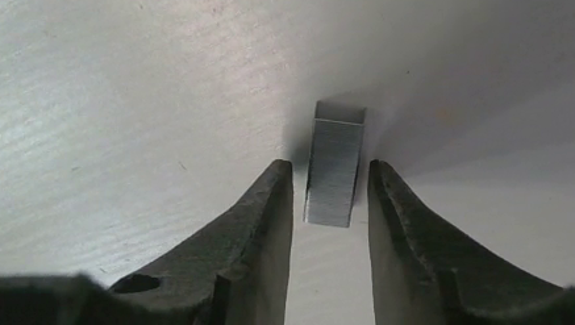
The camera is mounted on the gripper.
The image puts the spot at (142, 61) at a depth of 14.1 cm.
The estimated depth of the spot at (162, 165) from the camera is 16.1 cm.
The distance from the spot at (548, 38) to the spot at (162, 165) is 10.5 cm.
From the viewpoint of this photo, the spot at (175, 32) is 13.4 cm away.
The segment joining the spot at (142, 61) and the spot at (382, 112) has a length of 6.0 cm.
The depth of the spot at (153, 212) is 17.4 cm.
